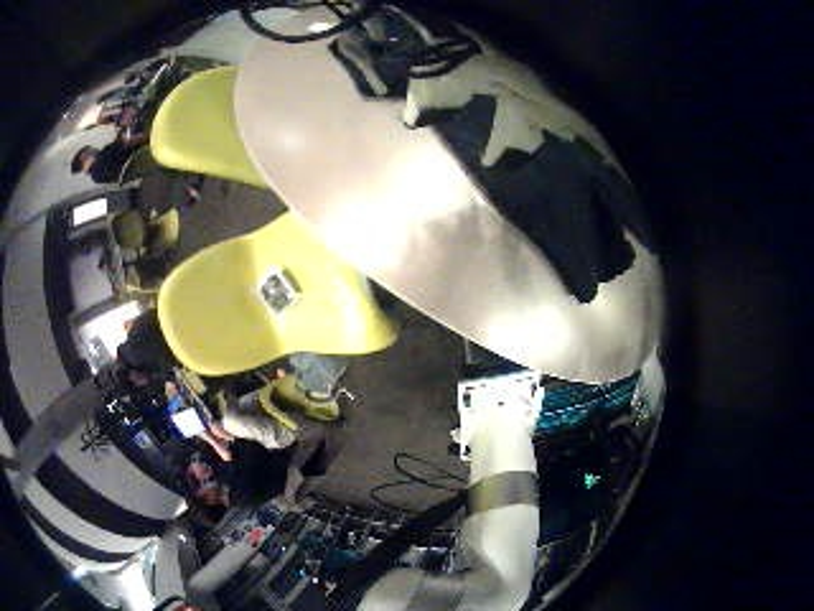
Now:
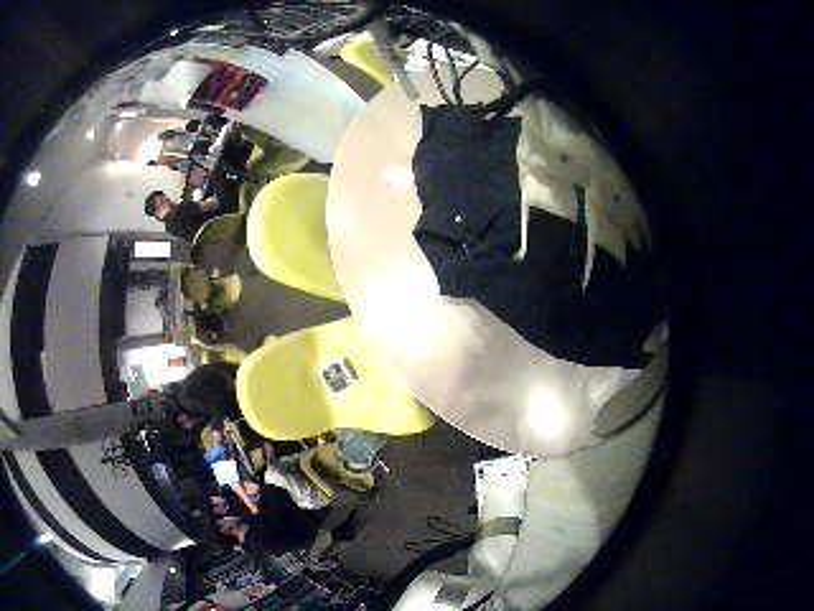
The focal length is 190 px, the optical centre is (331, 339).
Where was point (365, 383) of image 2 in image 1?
[310, 295]
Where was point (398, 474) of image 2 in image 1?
[363, 401]
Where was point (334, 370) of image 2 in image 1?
[272, 284]
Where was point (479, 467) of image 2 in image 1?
[464, 391]
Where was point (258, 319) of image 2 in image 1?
hidden
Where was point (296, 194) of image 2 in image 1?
[211, 87]
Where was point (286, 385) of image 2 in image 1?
[217, 310]
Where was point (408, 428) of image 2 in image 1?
[366, 346]
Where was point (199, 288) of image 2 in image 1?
[135, 234]
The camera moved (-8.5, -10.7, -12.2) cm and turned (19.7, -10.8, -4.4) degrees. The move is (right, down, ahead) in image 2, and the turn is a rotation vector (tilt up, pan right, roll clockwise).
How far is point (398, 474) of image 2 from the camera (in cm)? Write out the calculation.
Match in image 1: (363, 401)
Lens distortion: too large to triangulate
Depth by eye ≈ 120.1 cm
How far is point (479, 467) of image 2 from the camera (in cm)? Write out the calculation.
Match in image 1: (464, 391)
Lens distortion: too large to triangulate
Depth by eye ≈ 27.8 cm
